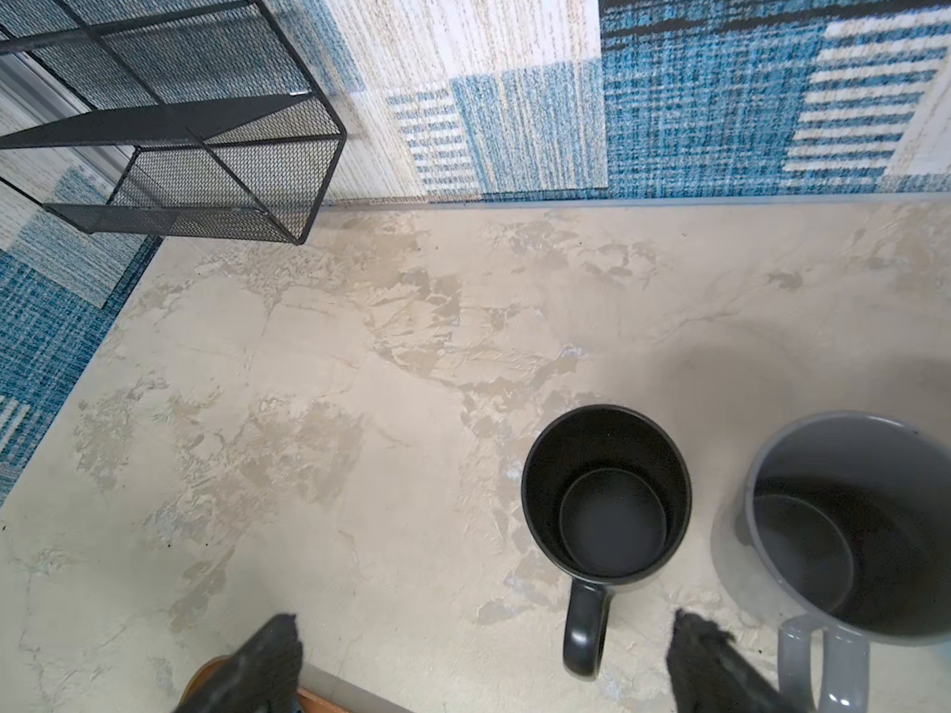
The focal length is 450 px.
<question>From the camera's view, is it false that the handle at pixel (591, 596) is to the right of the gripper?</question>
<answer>no</answer>
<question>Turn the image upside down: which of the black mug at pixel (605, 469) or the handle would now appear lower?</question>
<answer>the black mug</answer>
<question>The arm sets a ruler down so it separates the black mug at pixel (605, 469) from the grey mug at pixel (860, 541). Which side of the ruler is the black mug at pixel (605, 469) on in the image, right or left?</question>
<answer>left</answer>
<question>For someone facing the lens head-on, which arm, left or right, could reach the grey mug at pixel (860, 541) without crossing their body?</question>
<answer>left</answer>
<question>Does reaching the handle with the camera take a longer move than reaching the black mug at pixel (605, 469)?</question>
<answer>no</answer>
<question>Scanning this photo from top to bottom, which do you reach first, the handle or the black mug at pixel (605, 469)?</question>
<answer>the black mug</answer>
